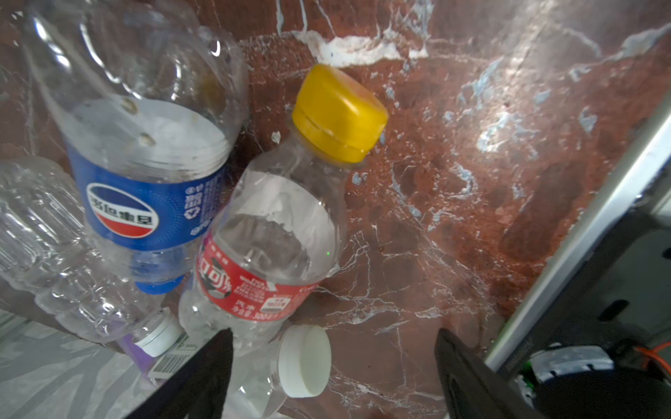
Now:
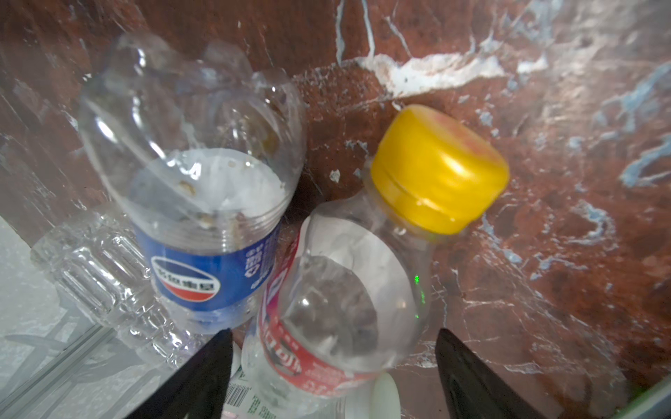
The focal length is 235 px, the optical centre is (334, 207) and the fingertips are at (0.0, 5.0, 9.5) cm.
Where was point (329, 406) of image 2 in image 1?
[263, 354]
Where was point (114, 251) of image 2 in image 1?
[37, 209]
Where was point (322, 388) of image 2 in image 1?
[250, 308]
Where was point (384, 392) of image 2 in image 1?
[316, 340]
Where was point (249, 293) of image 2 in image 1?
[188, 240]
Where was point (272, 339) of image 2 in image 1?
[205, 264]
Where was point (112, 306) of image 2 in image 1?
[31, 264]
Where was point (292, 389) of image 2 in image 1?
[224, 317]
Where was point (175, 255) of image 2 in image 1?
[113, 180]
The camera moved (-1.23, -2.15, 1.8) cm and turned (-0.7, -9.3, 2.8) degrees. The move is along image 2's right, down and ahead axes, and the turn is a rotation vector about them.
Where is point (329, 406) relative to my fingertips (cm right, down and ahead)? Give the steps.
Match in image 1: (263, 354)
Lens distortion: small
Without the rotation = (263, 354) rotated by (0.7, 9.3, -2.8) degrees = (310, 348)
Disparity in y = 348 − 406 = -58 px
Pixels from centre = 348 − 207 = 141 px
Depth = (focal length × move down − pixels from centre × move ahead) ÷ disparity = (235 × (-2.15) − 141 × 1.8) ÷ (-58) = (-505.25 − 253.8) ÷ (-58) = -759.05 ÷ (-58) = 13.1 cm
Right of the camera ≈ -0.2 cm
Down from the camera ≈ 10.4 cm
Offset = (right, down, depth) − fingertips = (-0.2, 10.4, 13.1) − (0.0, 5.0, 9.5) = (-0.2, 5.4, 3.6) cm
Between the fingers? no
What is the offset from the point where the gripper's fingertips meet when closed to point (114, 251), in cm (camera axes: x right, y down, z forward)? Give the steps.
Match in image 1: (37, 209)
Lens distortion: small, but non-square pixels can throw off triangulation
Depth by eye ≈ 15.9 cm
Right of the camera ≈ -14.9 cm
Down from the camera ≈ 2.8 cm
Offset = (right, down, depth) − fingertips = (-14.9, 2.8, 15.9) − (0.0, 5.0, 9.5) = (-14.9, -2.2, 6.4) cm
Between the fingers? no
